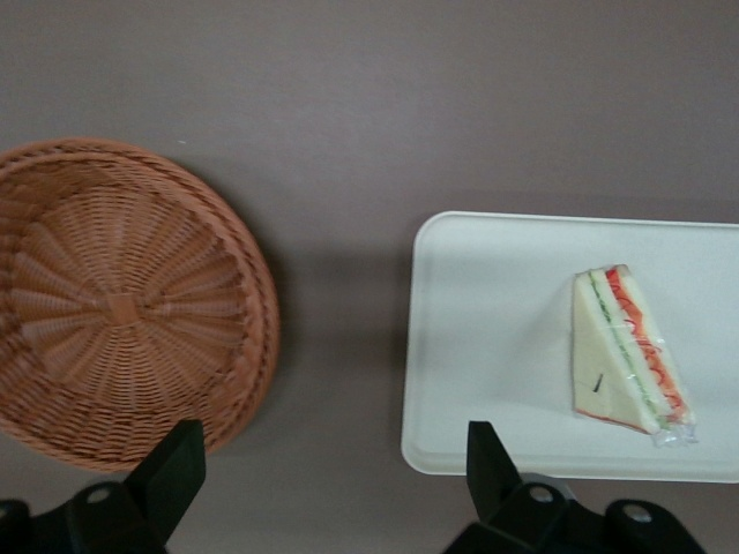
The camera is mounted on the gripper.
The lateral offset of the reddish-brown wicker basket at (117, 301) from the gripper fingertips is 0.220 m to the left.
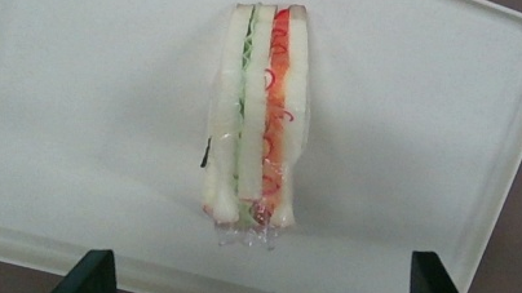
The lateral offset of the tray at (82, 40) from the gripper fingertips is 0.130 m to the left.
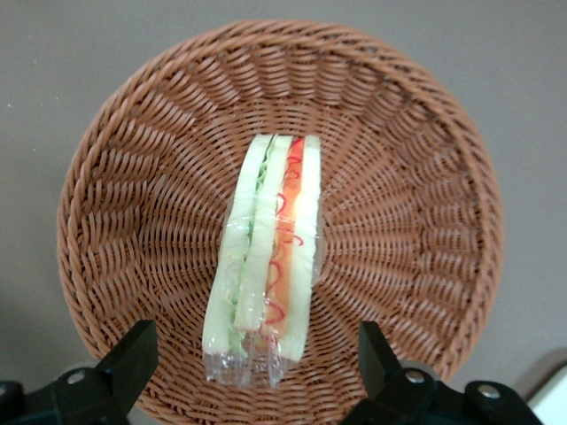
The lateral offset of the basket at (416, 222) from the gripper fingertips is 0.115 m to the right.
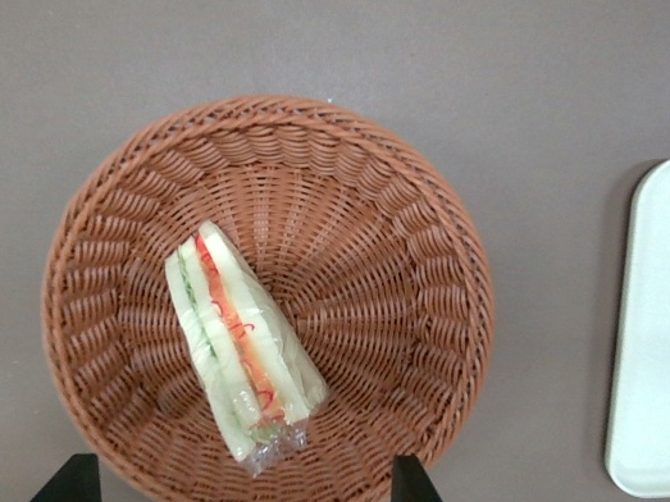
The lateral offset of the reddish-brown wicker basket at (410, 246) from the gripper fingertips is 0.099 m to the right.
